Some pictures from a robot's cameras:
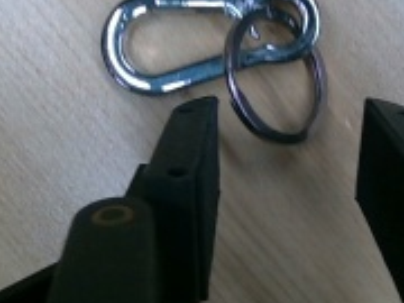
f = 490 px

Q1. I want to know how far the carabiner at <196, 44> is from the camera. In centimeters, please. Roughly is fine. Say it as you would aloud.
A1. eleven centimetres

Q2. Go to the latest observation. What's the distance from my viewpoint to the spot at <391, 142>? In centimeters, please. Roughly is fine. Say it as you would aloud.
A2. eight centimetres

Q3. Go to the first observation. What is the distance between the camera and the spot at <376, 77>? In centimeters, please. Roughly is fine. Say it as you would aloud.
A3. eleven centimetres

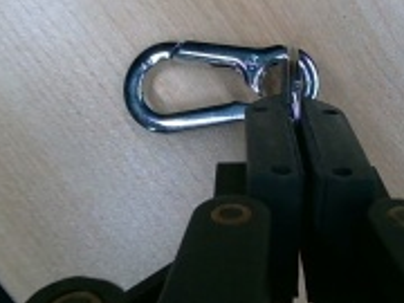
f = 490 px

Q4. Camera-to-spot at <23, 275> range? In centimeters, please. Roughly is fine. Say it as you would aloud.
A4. fourteen centimetres

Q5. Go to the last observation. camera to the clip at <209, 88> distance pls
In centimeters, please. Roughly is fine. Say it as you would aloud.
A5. thirteen centimetres

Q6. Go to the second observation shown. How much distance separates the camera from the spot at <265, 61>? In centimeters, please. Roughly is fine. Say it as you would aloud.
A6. twelve centimetres

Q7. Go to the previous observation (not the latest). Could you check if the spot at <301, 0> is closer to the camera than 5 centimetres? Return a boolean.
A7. false

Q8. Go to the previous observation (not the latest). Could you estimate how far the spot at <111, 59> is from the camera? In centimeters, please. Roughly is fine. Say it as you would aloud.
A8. eleven centimetres

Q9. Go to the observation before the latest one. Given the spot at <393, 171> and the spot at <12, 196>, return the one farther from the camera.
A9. the spot at <12, 196>

